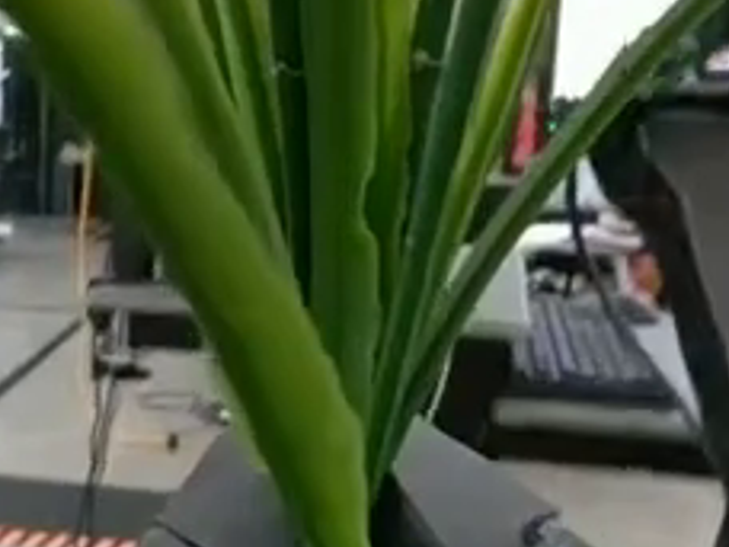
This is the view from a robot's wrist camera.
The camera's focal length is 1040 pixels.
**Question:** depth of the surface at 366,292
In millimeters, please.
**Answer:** Maybe 84 mm.

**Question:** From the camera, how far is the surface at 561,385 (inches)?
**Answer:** About 41.6 in from the camera.

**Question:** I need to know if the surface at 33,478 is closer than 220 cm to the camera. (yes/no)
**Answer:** No

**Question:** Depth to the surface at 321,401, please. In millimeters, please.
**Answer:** It's 71 mm away.

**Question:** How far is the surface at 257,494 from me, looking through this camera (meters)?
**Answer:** I'd estimate 0.081 m.

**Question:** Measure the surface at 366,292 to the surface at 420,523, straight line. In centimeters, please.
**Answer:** My estimate is 1.9 cm.

